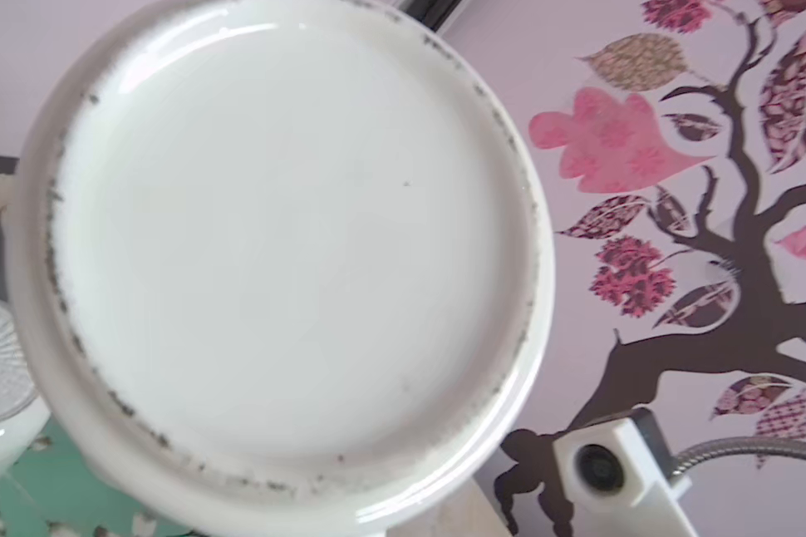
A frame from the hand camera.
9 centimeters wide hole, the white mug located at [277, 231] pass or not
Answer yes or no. yes
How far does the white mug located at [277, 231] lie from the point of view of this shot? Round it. 8 centimeters
